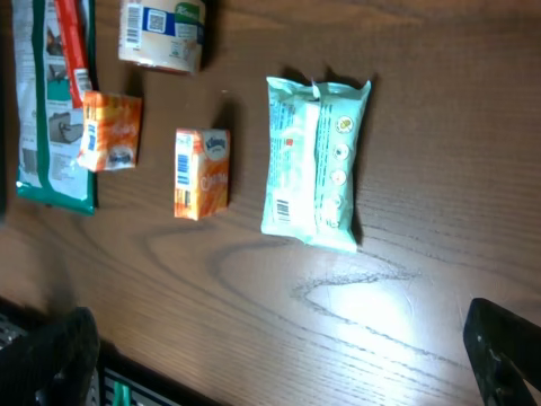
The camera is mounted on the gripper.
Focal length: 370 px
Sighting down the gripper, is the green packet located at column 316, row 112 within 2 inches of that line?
Yep

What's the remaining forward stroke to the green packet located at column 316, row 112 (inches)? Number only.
8

